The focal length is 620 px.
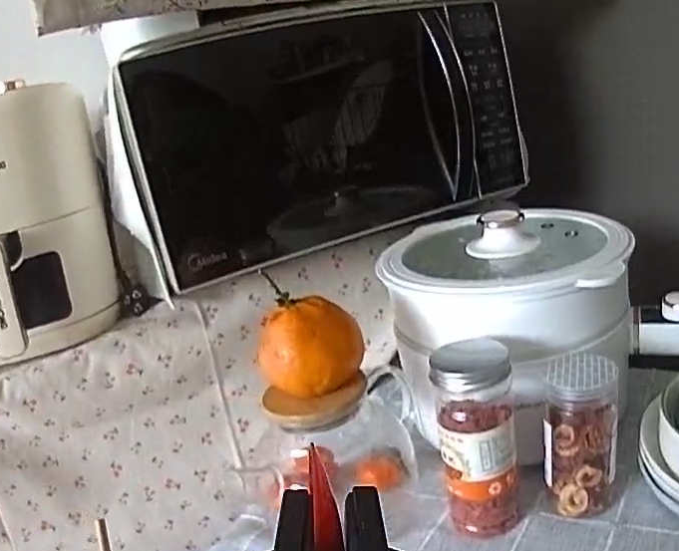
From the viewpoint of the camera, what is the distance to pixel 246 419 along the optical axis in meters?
0.69

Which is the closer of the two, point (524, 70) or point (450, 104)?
point (450, 104)

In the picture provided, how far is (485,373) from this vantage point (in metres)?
0.40

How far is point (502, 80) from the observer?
69.5 centimetres

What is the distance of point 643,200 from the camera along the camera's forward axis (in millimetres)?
770

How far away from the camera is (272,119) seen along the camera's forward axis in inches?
23.80

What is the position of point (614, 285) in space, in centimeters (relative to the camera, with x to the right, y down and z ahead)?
(21.8, 0.4, 45.3)

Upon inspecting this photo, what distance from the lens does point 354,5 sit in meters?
0.61

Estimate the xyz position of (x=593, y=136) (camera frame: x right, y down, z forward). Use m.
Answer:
(0.363, -0.208, 0.818)

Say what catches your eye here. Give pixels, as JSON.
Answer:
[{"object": "red spoon", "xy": [323, 548]}]

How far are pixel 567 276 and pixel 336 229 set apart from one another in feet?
0.96

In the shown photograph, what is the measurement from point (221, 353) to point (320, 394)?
0.804 ft

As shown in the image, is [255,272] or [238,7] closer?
[238,7]

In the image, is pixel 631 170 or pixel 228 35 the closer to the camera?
pixel 228 35

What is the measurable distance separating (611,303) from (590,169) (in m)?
0.45

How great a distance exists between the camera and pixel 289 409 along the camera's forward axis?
441 mm

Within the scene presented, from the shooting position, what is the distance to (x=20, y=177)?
1.845ft

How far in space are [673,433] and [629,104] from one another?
1.691 feet
